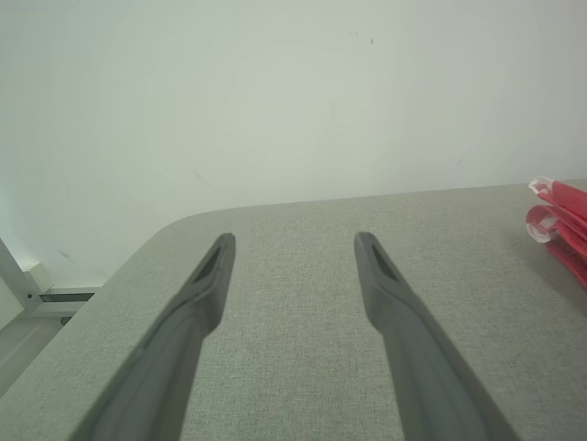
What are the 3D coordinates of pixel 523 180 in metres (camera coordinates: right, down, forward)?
(0.516, -0.090, 0.660)

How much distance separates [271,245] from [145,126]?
50.0cm

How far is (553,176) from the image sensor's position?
2.130 feet

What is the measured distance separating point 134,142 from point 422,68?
0.657 m

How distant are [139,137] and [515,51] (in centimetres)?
81.2

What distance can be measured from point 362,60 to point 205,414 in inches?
24.81

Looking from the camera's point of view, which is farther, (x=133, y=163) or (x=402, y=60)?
(x=133, y=163)

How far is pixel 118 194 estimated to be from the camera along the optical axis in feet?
2.555

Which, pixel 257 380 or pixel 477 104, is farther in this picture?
pixel 477 104

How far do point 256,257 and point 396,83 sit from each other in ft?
1.535

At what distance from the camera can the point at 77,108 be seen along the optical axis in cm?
69.7

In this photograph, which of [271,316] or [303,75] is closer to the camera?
[271,316]

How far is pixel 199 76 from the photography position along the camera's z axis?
0.638m

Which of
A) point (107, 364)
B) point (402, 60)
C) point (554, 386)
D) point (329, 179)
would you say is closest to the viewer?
point (554, 386)

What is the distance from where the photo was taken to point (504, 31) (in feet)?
1.809

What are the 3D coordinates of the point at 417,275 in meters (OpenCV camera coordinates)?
(0.129, 0.057, 0.306)

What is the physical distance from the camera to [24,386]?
25.8 cm

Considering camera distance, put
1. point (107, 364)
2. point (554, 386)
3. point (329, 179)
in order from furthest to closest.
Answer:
point (329, 179), point (107, 364), point (554, 386)

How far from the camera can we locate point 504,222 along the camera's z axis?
372 mm

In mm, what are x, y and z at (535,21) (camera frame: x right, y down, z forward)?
(446, -366, 539)

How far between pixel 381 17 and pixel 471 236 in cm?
45.1

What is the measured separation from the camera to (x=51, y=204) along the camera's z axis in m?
0.818

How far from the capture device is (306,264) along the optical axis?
0.351 meters
